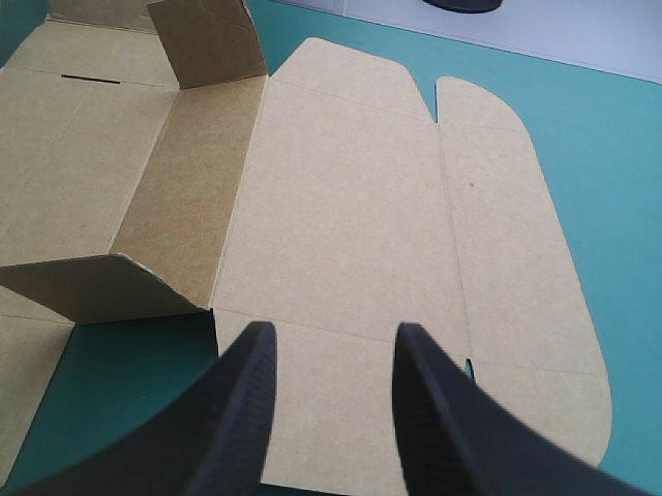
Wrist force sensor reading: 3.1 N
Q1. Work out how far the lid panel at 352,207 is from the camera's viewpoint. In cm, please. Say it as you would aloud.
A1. forty-five centimetres

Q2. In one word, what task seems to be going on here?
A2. Folding

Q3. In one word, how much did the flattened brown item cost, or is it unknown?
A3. Unknown

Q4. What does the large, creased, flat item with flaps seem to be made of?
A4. Brown cardboard

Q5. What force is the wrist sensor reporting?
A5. The wrist sensor is reporting a force of 3.1 N.

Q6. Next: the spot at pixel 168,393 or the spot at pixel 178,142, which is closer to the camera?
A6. the spot at pixel 168,393

